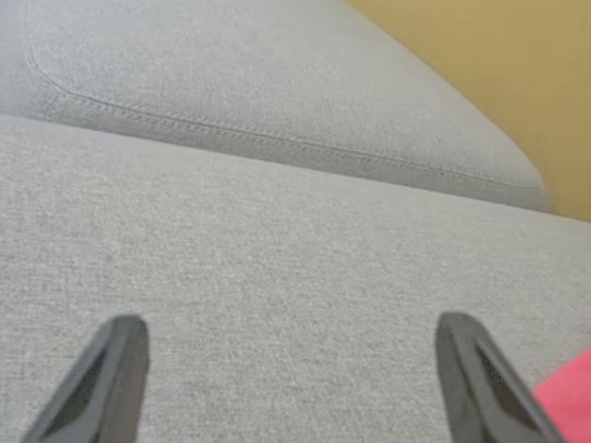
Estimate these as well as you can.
Is the spot at (211,308) nearer to the camera than the spot at (45,48), or the other way round?
the spot at (211,308)
Which is at a greater distance from the camera, the spot at (252,117) or the spot at (551,387)?
the spot at (252,117)
If I'm looking through this camera, how far away is the spot at (459,126) (millimetres)?
770 mm
